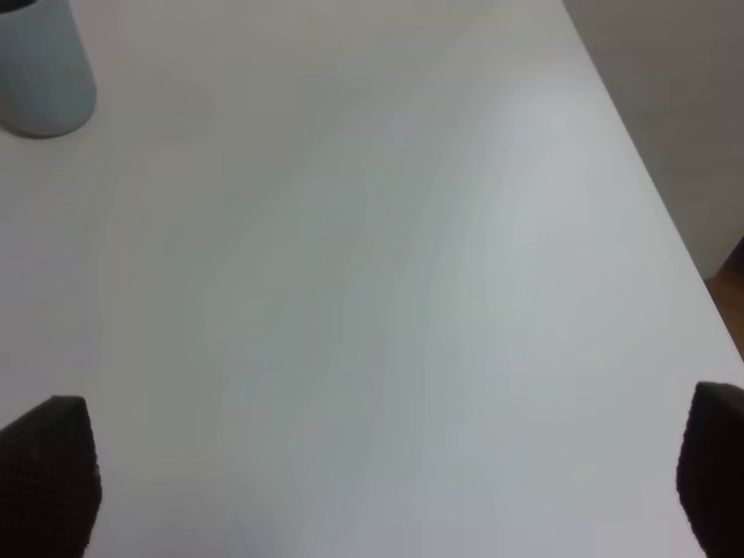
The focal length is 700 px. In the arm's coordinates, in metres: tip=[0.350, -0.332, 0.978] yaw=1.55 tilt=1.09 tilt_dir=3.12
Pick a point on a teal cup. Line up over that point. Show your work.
Teal cup: at (41, 70)
Where the gripper would land: below the picture
Offset right in the picture ≈ -0.185 m
Offset up in the picture ≈ 0.290 m
Picture right, in the arm's axes = (cos(yaw), sin(yaw)) = (cos(1.55), sin(1.55)) = (0.021, 1.000)
Picture up, in the arm's axes = (-sin(yaw), cos(yaw)) = (-1.000, 0.021)
Move = offset right · picture right + offset up · picture up = -0.185 · (0.021, 1.000) + 0.290 · (-1.000, 0.021) = (-0.294, -0.179) m
New position = tip + move = (0.350, -0.332) + (-0.294, -0.179) = (0.056, -0.511) m
Distance to move = √((-0.294)² + (-0.179)²) = 0.344 m
Lined up already (within 0.02 m)? 0.344 ≥ 0.02, so no
